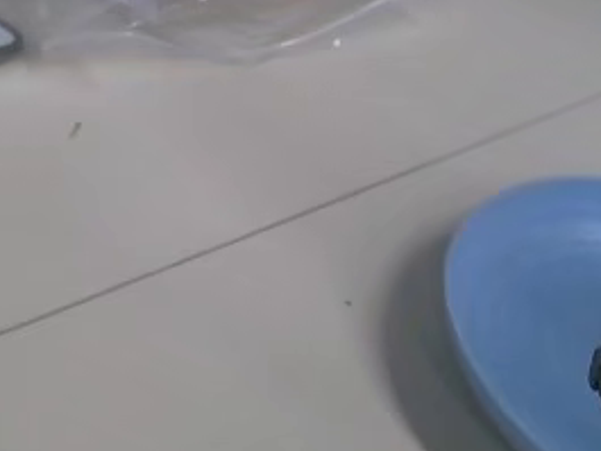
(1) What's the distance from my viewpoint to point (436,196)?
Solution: 409 millimetres
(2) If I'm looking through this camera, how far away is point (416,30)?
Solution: 543 millimetres
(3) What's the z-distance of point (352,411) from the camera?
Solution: 295 millimetres
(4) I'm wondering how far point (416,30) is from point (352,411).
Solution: 307 millimetres
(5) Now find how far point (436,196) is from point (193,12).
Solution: 170 millimetres
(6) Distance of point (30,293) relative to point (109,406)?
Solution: 58 millimetres
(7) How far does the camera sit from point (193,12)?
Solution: 482 millimetres
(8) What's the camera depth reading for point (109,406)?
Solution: 277 millimetres
